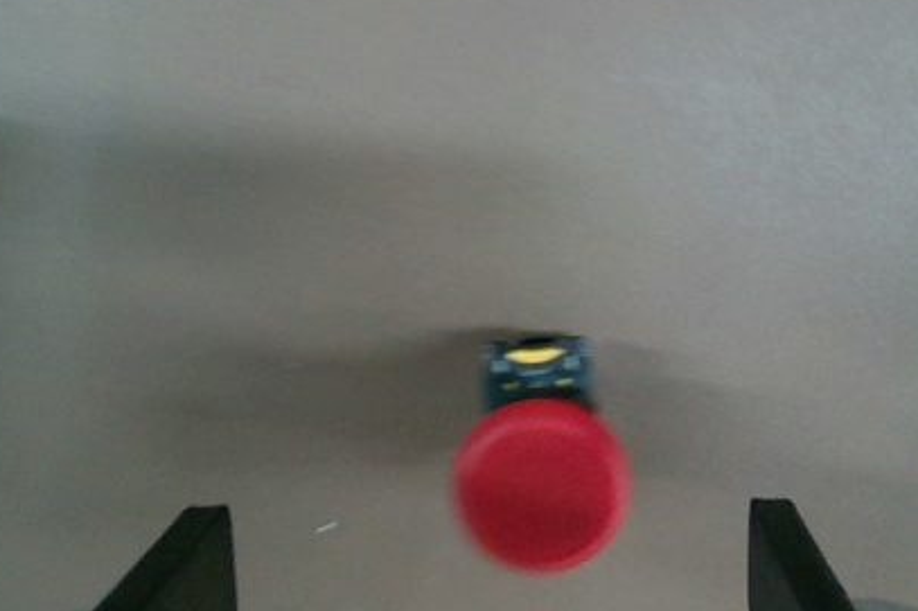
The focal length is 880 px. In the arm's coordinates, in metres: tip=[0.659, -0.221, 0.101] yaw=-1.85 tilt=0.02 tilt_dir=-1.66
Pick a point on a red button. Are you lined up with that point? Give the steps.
Red button: pixel (540, 488)
Going straight down, the gripper lands at: (501, 464)
Offset right in the image ≈ 0.009 m
Offset up in the image ≈ -0.006 m
Image right, in the arm's axes = (cos(yaw), sin(yaw)) = (cos(-1.85), sin(-1.85)) = (-0.276, -0.961)
Image up, in the arm's axes = (-sin(yaw), cos(yaw)) = (0.961, -0.276)
Move = offset right · image right + offset up · image up = 0.009 · (-0.276, -0.961) + (-0.006) · (0.961, -0.276) = (-0.008, -0.007) m
Target = tip + move = (0.659, -0.221) + (-0.008, -0.007) = (0.651, -0.228) m
Distance to move = √((-0.008)² + (-0.007)²) = 0.011 m
Lined up (within 0.02 m)? 0.011 < 0.02, so yes
